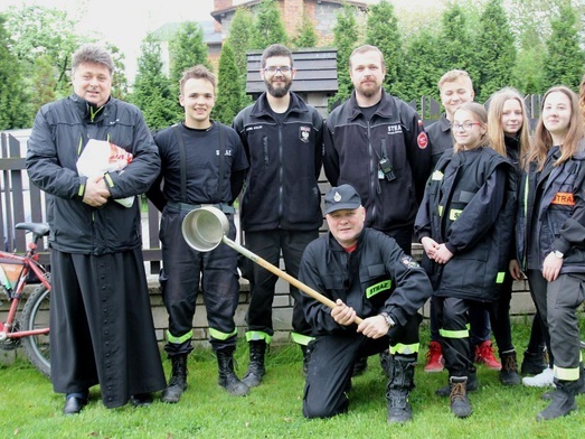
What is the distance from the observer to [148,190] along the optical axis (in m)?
5.01

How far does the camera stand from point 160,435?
4058mm

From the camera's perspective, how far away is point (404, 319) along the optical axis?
4.10m

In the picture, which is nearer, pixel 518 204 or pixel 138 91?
pixel 518 204

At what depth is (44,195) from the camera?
6.12 meters

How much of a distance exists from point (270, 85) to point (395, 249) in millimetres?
1586

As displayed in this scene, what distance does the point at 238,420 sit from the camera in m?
4.26

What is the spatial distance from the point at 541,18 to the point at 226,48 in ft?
64.8

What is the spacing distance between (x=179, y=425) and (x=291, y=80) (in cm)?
260

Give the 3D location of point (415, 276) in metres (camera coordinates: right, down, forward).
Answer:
(0.80, 0.37, 4.16)

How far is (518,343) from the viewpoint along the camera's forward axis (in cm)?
565

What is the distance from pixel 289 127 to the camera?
16.1 ft

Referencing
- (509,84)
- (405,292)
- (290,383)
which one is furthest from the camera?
(509,84)

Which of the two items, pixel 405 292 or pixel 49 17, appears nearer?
pixel 405 292

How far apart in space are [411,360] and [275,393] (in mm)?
1140

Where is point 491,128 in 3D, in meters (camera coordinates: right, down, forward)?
(1.39, -0.63, 4.41)

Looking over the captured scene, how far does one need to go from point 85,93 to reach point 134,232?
99 centimetres

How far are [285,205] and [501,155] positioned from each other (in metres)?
1.63

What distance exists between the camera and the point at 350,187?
4.26 meters

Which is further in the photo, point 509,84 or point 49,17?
point 49,17

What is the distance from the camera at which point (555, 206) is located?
157 inches

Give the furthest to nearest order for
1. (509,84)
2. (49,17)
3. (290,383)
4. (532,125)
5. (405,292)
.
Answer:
1. (49,17)
2. (509,84)
3. (532,125)
4. (290,383)
5. (405,292)

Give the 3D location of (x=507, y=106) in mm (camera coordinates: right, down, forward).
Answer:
(1503, -787, 4427)
